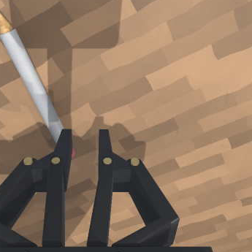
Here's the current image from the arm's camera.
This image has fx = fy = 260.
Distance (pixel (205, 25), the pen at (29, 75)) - 116 mm
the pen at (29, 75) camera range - 162 mm
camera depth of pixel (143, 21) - 156 mm
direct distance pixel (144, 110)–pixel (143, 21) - 67 mm
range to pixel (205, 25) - 161 mm
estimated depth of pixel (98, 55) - 168 mm
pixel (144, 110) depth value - 198 mm
